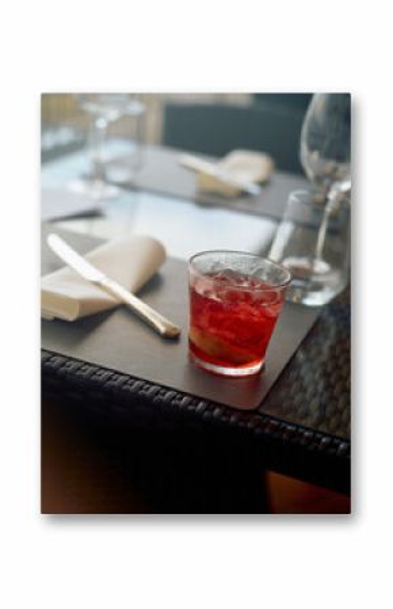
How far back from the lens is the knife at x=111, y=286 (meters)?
1.15 meters.
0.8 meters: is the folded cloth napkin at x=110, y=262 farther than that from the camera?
Yes.
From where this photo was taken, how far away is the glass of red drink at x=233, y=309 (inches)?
41 inches.
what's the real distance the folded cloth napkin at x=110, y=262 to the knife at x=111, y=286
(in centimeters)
6 centimeters.
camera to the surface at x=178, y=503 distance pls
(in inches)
49 inches.
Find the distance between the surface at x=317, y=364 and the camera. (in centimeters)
110 centimeters.
